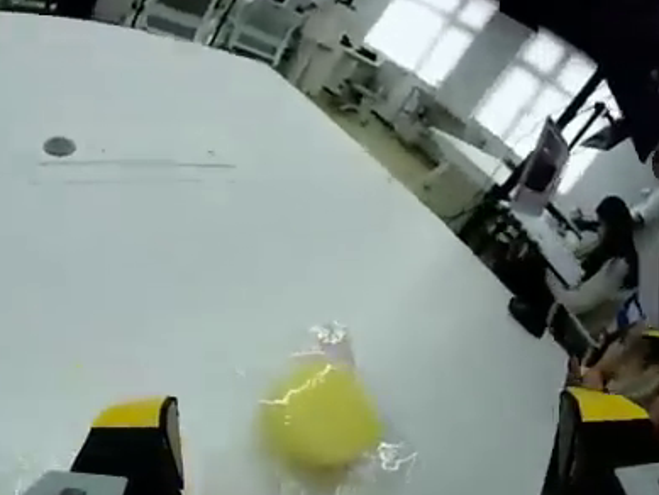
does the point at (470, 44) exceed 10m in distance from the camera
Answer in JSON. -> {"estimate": false}
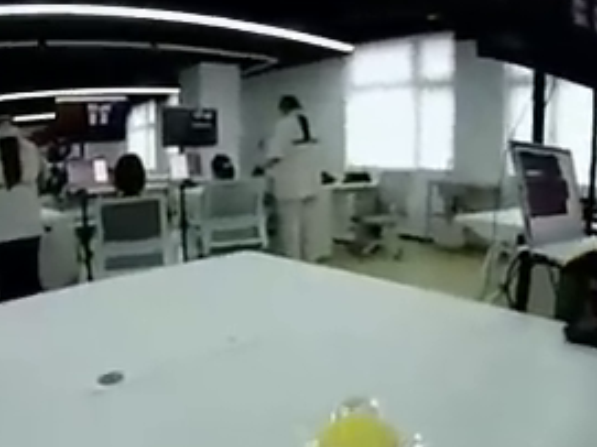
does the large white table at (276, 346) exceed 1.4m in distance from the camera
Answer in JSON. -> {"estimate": false}
